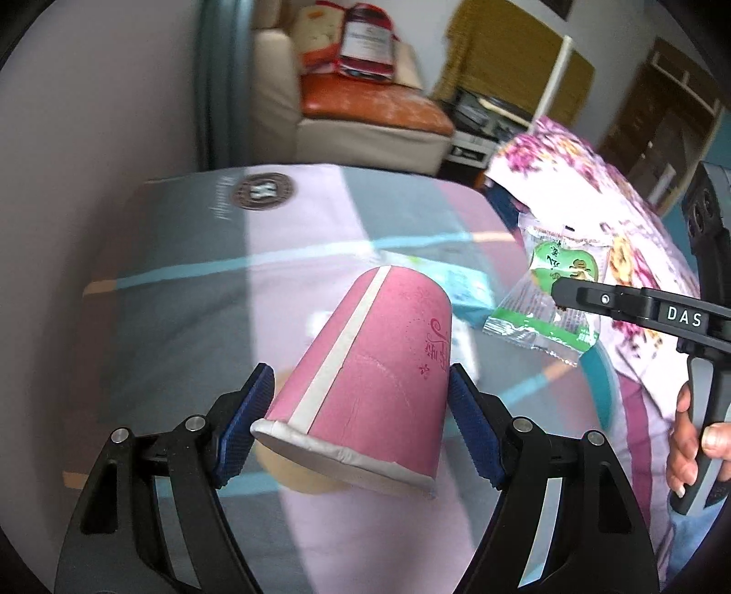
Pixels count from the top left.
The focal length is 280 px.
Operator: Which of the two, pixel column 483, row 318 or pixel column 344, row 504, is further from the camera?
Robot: pixel column 483, row 318
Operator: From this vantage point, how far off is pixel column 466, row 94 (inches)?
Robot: 55.2
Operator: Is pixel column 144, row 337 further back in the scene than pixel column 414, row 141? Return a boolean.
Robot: False
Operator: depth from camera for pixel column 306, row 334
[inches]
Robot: 9.5
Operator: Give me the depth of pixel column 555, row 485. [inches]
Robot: 7.6
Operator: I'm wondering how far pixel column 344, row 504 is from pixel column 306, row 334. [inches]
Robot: 5.8
